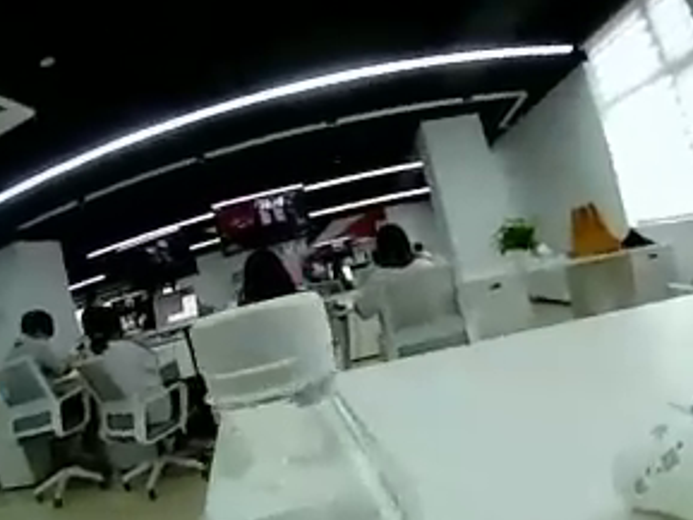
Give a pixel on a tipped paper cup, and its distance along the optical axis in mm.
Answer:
(689, 475), 207 mm

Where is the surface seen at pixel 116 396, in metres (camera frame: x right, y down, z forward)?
(-1.386, 0.772, 2.736)

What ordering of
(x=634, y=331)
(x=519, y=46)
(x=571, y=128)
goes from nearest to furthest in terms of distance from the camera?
1. (x=634, y=331)
2. (x=519, y=46)
3. (x=571, y=128)

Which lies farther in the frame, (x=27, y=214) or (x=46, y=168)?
(x=27, y=214)

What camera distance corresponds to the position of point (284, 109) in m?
4.730

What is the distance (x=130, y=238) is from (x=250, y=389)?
212.73 inches

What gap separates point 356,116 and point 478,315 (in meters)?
2.835

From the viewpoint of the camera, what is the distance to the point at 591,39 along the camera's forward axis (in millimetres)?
4039

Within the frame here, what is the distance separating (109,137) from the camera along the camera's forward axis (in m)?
3.864

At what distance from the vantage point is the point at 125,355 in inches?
110.11

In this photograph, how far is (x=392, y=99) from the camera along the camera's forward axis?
16.396ft

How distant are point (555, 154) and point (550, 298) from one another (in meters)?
2.629

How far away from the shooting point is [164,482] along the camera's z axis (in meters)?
2.597

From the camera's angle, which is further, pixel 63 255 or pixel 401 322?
pixel 63 255

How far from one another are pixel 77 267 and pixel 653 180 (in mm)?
5515

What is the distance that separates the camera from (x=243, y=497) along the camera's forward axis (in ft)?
0.328

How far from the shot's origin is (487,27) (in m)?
3.901

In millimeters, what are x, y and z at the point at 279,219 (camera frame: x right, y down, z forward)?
(-566, -353, 4294)
